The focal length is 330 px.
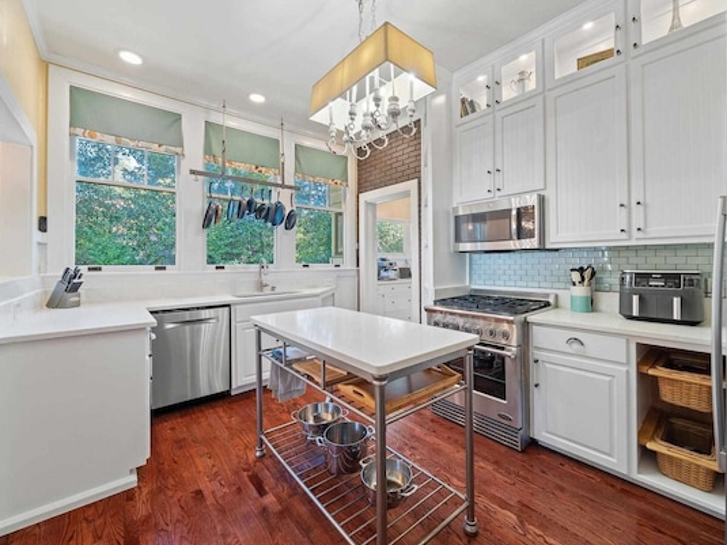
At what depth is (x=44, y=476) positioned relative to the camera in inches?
67.7

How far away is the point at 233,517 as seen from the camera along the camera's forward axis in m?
1.68

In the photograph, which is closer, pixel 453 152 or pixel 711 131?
pixel 711 131

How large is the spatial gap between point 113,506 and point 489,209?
3034 mm

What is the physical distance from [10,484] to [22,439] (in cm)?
20

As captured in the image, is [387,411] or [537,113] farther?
[537,113]

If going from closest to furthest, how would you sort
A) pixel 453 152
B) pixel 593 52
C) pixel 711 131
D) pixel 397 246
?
pixel 711 131 < pixel 593 52 < pixel 453 152 < pixel 397 246

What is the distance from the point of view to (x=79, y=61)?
2.78m

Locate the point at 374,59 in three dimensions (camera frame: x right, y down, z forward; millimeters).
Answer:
(51, -932, 1441)

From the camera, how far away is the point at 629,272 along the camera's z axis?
2.02 meters

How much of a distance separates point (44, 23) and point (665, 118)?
4029mm

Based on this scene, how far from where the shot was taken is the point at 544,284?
2.69m

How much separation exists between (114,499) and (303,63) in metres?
3.19

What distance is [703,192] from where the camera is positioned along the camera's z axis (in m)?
1.74

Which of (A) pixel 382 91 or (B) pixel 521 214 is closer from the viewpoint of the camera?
(A) pixel 382 91

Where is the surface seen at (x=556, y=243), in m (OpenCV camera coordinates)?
(1.41, -0.21, 2.37)

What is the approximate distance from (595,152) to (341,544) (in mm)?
2655

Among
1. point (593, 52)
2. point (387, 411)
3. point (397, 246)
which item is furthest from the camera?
point (397, 246)

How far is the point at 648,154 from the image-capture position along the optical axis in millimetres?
1919

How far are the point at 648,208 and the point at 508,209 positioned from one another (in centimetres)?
85

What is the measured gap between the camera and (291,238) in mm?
4080

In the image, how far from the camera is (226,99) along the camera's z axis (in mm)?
3415

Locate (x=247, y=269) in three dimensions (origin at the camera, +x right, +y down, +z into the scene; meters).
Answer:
(-1.28, -0.03, 3.75)
